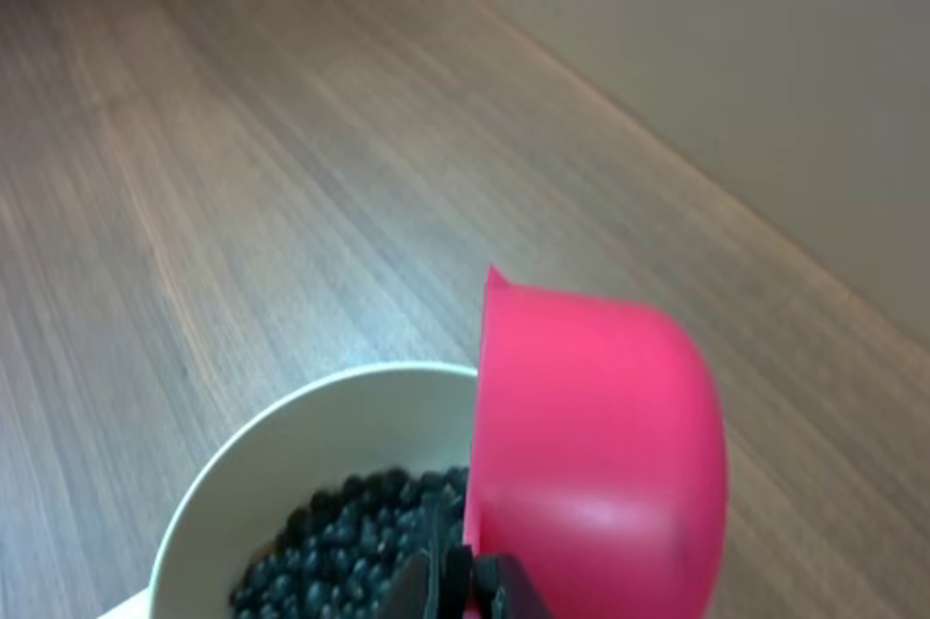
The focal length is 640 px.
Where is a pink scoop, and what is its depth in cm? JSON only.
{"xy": [600, 476], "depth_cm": 11.4}
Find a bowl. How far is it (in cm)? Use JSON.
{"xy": [378, 418], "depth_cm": 27.1}
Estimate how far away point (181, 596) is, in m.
0.220
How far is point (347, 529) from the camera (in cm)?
26.4
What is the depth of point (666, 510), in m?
0.113
